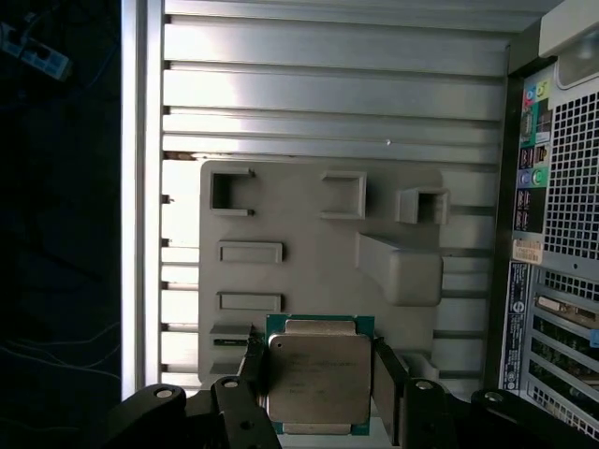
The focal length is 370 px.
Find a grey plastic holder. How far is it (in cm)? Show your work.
Position in the image: (410, 208)
Edge pixels: (396, 205), (448, 205)
Size in pixels = 448 - 396 = 52 px
Real size ≈ 4.6 cm
Depth = focal length · real size / size in pixels = 370 · 4.6 / 52 = 32.7 cm
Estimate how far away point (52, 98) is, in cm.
113.0
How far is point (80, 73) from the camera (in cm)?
112.7
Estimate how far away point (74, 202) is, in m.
1.156
